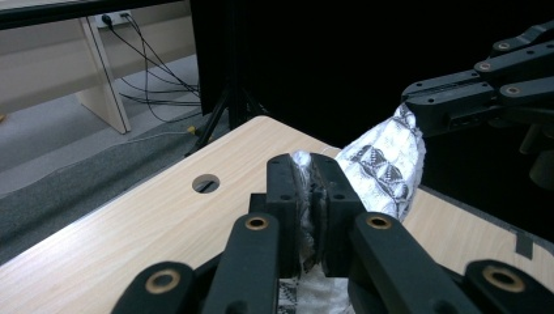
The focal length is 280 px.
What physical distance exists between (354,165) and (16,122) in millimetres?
2215

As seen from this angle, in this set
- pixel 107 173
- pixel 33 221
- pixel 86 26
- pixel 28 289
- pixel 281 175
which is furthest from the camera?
pixel 107 173

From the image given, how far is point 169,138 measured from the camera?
163.1 centimetres

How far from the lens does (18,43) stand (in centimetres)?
111.5

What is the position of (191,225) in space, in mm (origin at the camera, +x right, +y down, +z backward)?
(-134, 107, -442)

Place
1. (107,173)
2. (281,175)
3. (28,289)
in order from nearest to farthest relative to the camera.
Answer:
(281,175), (28,289), (107,173)

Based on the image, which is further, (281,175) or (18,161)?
(18,161)

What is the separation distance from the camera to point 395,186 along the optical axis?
0.141 m

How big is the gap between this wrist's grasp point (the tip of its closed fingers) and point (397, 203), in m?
0.058

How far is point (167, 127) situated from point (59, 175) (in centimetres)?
58.9

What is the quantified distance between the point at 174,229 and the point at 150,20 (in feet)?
4.686

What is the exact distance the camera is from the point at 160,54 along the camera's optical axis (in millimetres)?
1611

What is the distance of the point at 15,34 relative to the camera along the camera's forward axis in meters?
1.096

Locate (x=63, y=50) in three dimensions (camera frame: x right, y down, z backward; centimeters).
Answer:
(-94.5, -47.2, -124.3)

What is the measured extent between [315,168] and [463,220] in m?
0.500

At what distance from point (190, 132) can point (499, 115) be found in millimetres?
1663

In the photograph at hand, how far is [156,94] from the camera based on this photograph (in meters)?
1.991

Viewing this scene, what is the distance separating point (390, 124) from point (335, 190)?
9.8cm

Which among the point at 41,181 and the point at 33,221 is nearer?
the point at 33,221

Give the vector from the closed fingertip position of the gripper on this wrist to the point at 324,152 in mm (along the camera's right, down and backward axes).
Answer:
(89, -17, -477)

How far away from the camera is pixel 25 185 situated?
1.301m

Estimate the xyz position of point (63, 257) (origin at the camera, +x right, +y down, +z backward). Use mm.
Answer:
(-297, 139, -391)

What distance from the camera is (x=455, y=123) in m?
0.146

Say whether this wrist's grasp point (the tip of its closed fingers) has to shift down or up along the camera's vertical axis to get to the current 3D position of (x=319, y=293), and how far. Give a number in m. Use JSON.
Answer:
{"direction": "down", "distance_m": 0.034}

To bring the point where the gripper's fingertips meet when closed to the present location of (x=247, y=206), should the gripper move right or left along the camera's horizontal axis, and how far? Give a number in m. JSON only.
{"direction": "left", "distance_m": 0.059}

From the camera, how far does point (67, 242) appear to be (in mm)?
408

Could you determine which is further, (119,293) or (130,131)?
(130,131)
